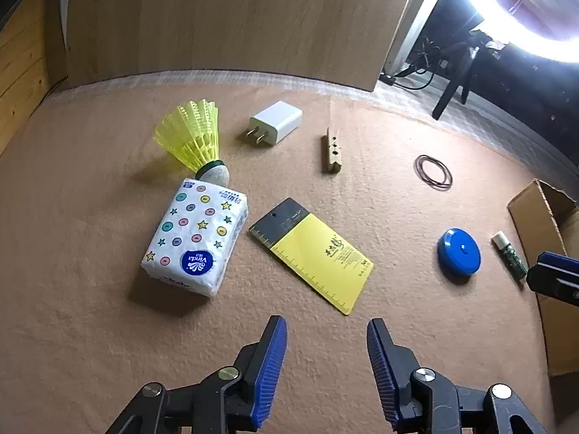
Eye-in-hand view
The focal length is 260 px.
Because of the tissue pack, which side of the frame is the risky lane, right or left?

left

If the photo is flipped horizontally, on which side of the yellow notepad would the tissue pack appear: right or left?

right

Reading the image from its top edge downward, does the tissue pack come after the shuttlecock?

yes

In the camera image, the yellow notepad is absent from which side of the shuttlecock: left or right?

left

With image rows numbered from the top starting at zero, is the row number of the shuttlecock larger than that of the yellow notepad?

no

